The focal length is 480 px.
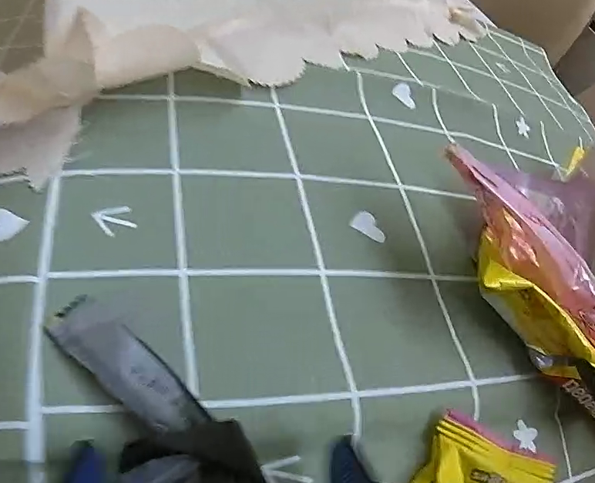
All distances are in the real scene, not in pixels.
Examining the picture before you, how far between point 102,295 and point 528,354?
0.17 metres

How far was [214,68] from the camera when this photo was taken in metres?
0.20

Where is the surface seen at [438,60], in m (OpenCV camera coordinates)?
(0.106, -0.134, 0.319)

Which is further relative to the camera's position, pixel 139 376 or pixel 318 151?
pixel 318 151

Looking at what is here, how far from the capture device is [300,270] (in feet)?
0.55

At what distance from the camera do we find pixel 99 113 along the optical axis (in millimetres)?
188

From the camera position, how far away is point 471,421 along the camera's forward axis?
143mm

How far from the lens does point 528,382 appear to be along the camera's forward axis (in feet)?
0.57

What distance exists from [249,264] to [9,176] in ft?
0.32

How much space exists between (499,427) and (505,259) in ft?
0.20

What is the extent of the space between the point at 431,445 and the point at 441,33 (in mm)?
323

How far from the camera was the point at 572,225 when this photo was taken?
0.747 feet

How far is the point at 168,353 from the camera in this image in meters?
0.14

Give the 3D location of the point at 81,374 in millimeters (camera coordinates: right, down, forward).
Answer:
(-62, 37, 122)

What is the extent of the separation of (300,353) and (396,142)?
0.13 m

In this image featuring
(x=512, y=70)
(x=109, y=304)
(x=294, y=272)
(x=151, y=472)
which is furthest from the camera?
(x=512, y=70)

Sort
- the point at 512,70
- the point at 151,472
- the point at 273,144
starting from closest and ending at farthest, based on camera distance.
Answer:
the point at 151,472 → the point at 273,144 → the point at 512,70

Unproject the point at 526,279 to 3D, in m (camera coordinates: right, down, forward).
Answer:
(0.081, 0.010, 0.153)

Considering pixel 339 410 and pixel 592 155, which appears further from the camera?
pixel 592 155

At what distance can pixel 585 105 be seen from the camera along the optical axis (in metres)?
0.76

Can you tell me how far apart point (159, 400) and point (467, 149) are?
0.706 feet

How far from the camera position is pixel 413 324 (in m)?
0.17

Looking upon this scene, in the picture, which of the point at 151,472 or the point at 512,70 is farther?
the point at 512,70
